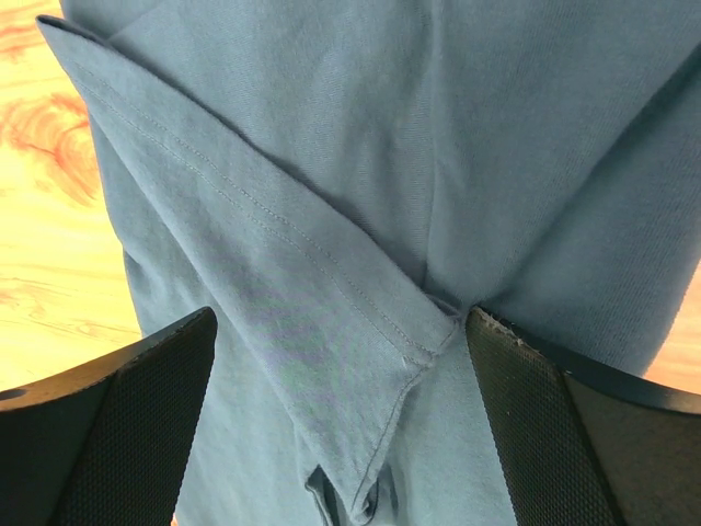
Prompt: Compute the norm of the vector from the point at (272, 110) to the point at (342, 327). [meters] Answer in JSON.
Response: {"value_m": 0.083}

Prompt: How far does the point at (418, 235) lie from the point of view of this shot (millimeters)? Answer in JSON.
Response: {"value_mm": 144}

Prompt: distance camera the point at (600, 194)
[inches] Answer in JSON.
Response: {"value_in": 4.5}

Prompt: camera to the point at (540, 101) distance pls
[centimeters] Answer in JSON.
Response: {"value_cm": 11.5}

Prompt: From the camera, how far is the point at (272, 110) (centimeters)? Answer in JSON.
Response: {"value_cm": 15.1}

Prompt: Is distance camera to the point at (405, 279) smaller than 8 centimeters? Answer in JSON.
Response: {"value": false}

